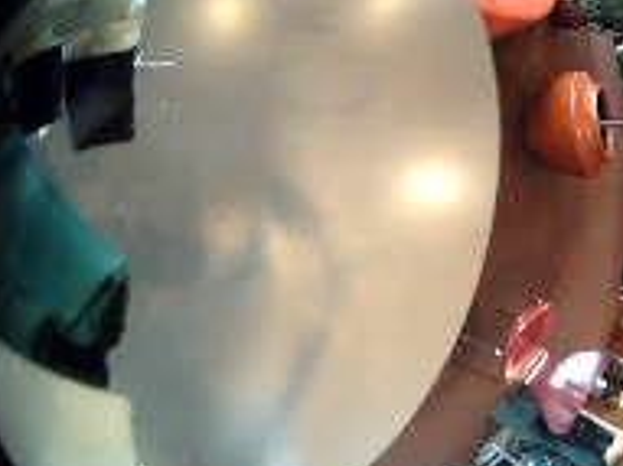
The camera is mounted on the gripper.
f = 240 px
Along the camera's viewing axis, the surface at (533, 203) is 116.1 cm out.
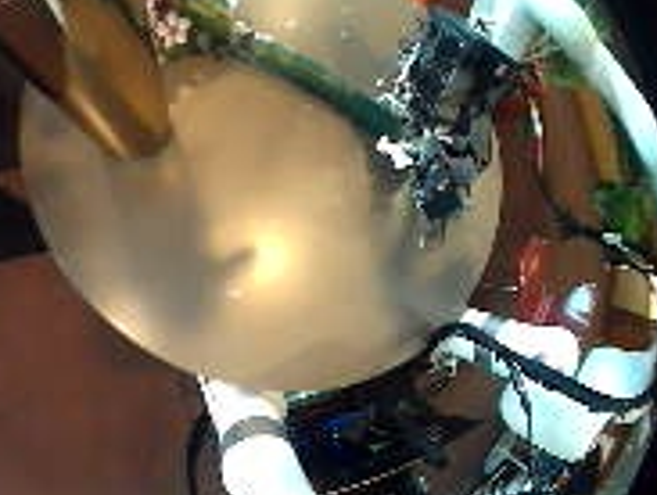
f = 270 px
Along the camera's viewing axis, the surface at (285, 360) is 36.8 cm out.
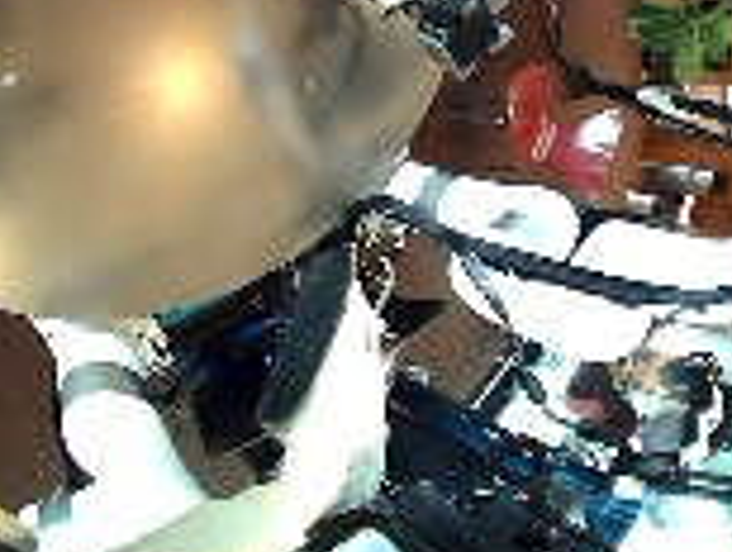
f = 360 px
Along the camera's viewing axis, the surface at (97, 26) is 21.1 cm out.
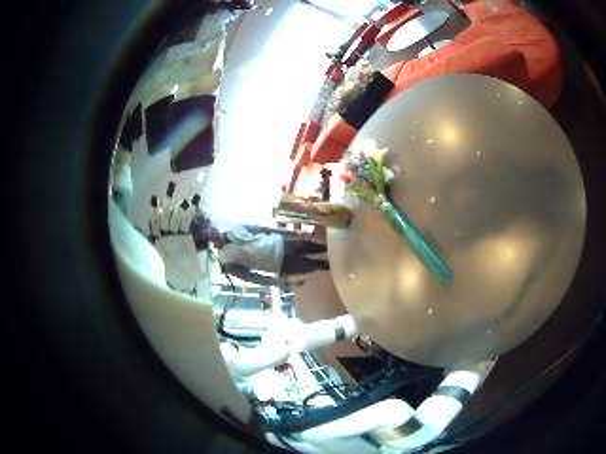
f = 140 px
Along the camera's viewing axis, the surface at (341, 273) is 55.0 cm out.
